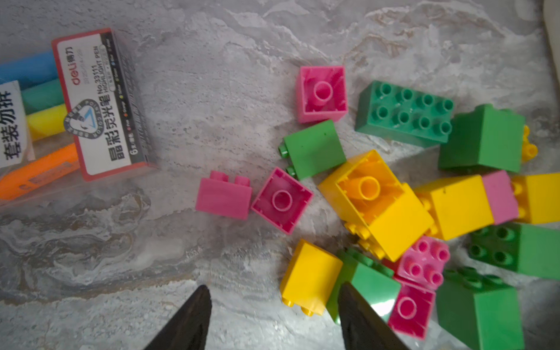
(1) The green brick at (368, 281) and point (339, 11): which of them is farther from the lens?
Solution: Point (339, 11).
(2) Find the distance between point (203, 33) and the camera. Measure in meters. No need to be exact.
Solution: 0.16 m.
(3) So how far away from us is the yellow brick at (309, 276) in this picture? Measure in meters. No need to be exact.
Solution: 0.14 m.
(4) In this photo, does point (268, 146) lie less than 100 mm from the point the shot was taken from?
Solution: Nope.
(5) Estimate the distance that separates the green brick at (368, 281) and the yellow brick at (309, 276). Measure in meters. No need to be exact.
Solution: 0.04 m.
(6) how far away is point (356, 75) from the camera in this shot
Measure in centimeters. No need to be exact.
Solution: 17 cm.
